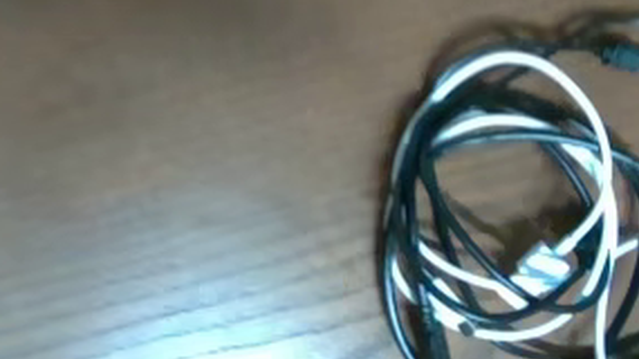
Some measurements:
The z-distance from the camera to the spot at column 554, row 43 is 284 mm.
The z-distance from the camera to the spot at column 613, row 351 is 296 mm.
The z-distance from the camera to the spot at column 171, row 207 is 252 mm.
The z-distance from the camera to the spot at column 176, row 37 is 249 mm.
